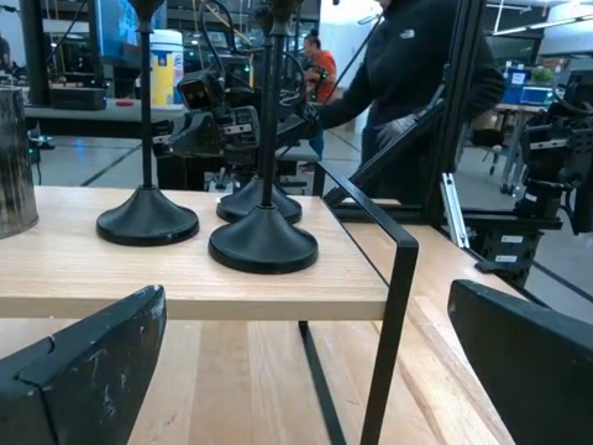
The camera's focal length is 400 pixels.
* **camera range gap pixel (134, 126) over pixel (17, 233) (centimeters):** 81.1
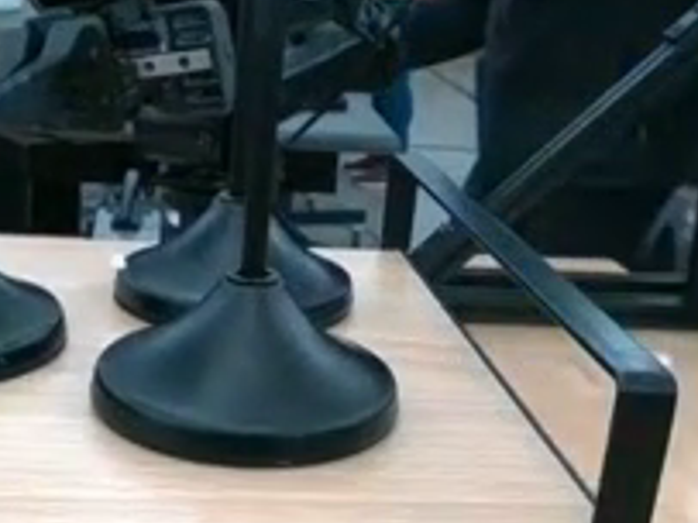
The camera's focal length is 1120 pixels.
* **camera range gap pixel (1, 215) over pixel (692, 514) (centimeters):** 55.3
